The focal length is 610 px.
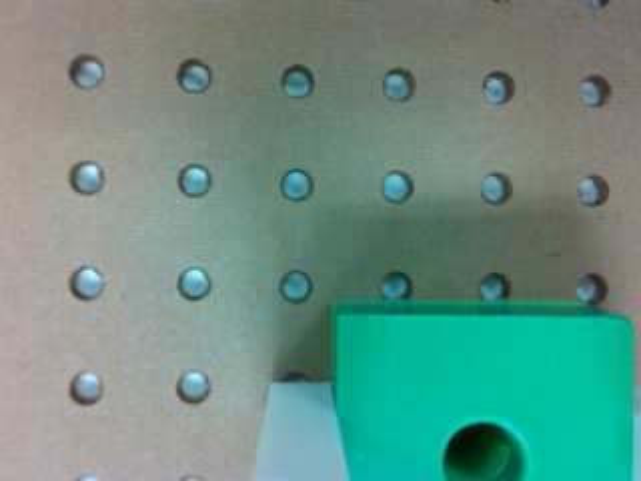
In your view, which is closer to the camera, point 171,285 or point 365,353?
point 365,353

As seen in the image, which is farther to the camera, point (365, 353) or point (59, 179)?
point (59, 179)

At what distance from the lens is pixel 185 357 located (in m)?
0.15

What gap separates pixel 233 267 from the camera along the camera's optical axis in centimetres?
15.2

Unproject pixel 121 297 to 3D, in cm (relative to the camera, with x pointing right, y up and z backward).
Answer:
(-4.9, -1.4, -15.0)

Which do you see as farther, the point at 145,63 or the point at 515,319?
the point at 145,63

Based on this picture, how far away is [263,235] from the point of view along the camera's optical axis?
0.15 metres

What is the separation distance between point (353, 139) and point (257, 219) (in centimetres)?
3.1

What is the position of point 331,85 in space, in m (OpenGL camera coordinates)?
(0.002, 0.038, -0.153)

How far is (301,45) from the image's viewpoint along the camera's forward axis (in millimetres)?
152

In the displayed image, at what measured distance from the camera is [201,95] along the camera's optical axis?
5.92 inches

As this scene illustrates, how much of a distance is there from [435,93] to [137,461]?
0.12 m

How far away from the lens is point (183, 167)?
150 mm

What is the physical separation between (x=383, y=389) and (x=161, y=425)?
61 mm

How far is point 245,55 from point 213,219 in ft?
0.13

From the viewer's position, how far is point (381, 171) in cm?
15.4

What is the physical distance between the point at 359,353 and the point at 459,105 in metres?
0.07

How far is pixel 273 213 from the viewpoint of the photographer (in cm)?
15.2

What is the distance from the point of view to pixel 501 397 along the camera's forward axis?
4.89 inches

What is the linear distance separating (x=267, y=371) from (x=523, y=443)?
0.204 ft

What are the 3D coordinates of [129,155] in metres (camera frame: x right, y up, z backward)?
(-0.047, 0.020, -0.149)
